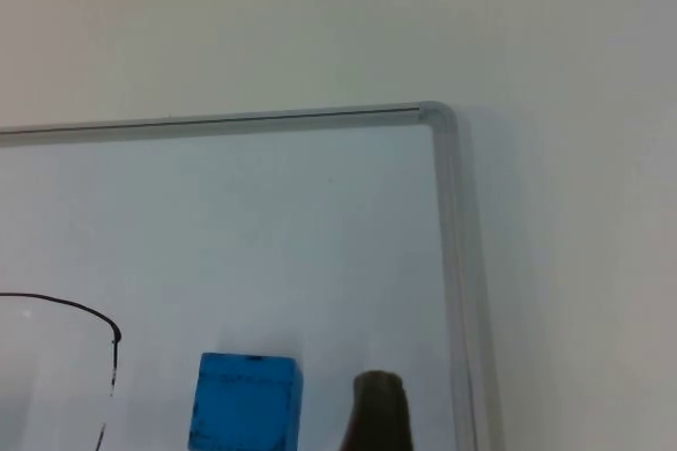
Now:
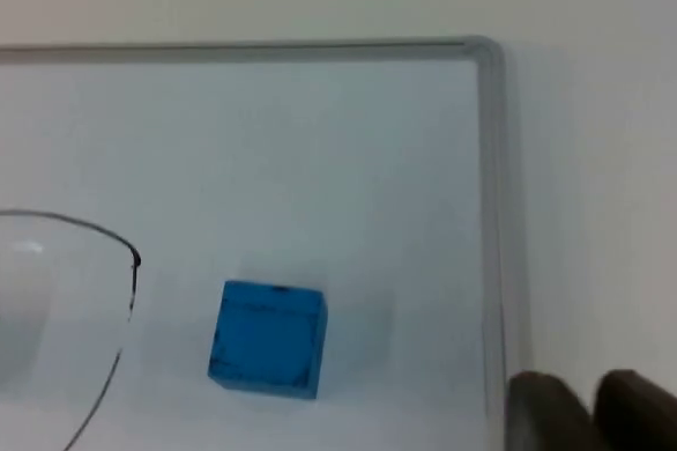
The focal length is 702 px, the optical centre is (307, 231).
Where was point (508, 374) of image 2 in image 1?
[479, 428]
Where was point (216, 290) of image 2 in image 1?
[194, 363]
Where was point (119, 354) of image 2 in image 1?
[103, 430]
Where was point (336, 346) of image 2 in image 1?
[313, 410]
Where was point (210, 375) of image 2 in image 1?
[191, 448]
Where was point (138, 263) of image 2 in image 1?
[118, 338]
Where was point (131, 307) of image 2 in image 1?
[112, 382]
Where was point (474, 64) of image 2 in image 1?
[429, 129]
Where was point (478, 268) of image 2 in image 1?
[445, 326]
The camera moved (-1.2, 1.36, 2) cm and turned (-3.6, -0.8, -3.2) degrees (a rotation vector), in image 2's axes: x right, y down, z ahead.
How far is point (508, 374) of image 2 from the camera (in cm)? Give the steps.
In image 1: (479, 428)
Lens distortion: small
Without the rotation = (479, 428) rotated by (3.6, 0.8, 3.2) degrees = (477, 391)
Parallax in x = 477 - 508 = -31 px
Pixels from centre = 477 - 307 = 170 px
Depth = (focal length * move right - pixels from centre * move ahead) / parallax = (702 * (-1.2) - 170 * 2) / (-31) = (-842.4 - 340) / (-31) = -1182.4 / (-31) = 38.1 cm
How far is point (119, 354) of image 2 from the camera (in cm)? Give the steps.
In image 1: (103, 430)
Lens distortion: small
Without the rotation = (103, 430) rotated by (3.6, 0.8, 3.2) degrees = (107, 371)
Parallax in y = 371 - 354 = 17 px
Pixels from centre = 371 - 231 = 140 px
Depth = (focal length * move down - pixels from centre * move ahead) / parallax = (702 * 1.36 - 140 * 2) / 17 = (954.72 - 280) / 17 = 674.72 / 17 = 39.7 cm
